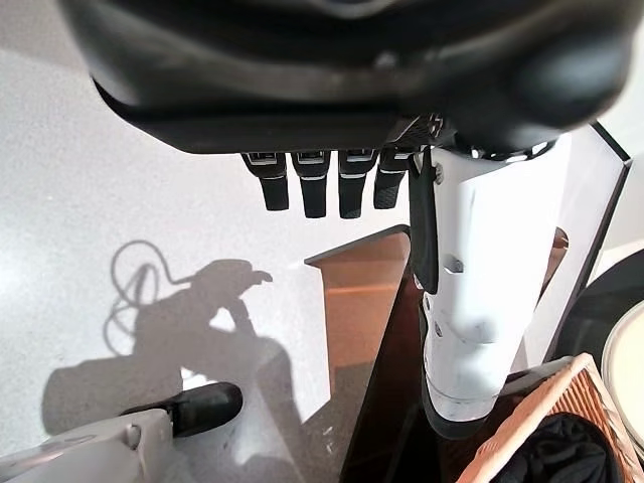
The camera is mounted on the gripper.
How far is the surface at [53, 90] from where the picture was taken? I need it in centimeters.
Approximately 57.9 cm.

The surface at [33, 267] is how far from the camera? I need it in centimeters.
I'd estimate 48.5 cm.

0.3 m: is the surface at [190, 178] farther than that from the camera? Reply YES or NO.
YES

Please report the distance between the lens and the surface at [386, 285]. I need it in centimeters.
Somewhere near 71.2 cm.

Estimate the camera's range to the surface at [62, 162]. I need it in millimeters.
Looks like 546 mm.

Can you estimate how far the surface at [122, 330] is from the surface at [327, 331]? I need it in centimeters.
Around 34.0 cm, point to point.

